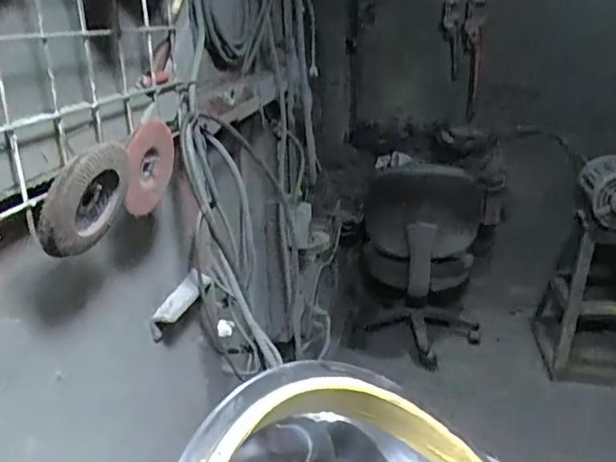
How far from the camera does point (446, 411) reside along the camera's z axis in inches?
79.60

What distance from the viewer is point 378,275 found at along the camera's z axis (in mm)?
2019

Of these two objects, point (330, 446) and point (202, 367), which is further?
point (202, 367)

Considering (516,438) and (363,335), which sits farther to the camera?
(363,335)

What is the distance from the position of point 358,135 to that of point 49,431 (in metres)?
1.678

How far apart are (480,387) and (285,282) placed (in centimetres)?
97.2

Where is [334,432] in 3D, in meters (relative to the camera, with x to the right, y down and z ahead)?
(0.023, 0.172, 0.492)

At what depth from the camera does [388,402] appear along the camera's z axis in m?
0.461

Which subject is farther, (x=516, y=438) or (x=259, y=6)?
(x=516, y=438)

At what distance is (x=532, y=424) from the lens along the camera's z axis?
1.941 meters

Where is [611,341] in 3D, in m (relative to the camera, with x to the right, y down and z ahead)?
(1.072, 0.389, 2.040)

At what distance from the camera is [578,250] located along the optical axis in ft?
6.152

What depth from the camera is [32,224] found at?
426 millimetres

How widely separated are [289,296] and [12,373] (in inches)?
37.39

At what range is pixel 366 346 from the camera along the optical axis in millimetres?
2259

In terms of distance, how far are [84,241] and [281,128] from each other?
77.7 cm

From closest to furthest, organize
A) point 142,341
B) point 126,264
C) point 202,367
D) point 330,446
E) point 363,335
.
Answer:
point 330,446 → point 126,264 → point 142,341 → point 202,367 → point 363,335

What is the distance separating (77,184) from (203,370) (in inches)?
18.54

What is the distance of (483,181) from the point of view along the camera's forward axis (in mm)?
1810

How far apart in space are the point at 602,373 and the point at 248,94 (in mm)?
1622

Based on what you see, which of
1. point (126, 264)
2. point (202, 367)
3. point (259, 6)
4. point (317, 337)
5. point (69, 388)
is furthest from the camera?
point (317, 337)

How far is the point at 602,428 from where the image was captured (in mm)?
1660

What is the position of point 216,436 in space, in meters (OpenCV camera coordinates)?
(-0.048, 0.107, 0.301)
